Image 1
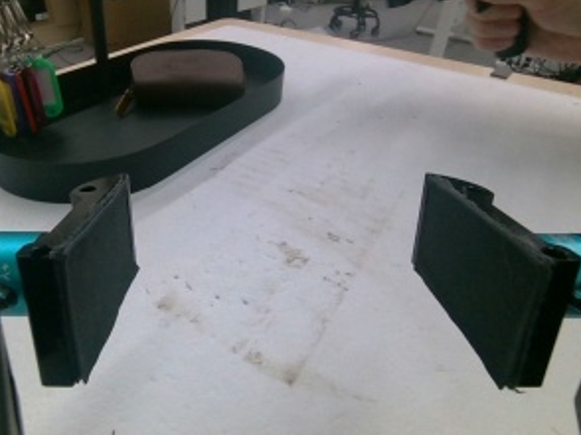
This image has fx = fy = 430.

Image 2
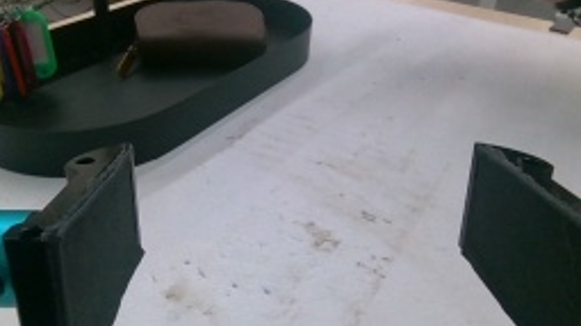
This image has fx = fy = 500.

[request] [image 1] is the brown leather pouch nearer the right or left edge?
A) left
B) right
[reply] A
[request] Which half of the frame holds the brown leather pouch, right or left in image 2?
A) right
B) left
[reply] B
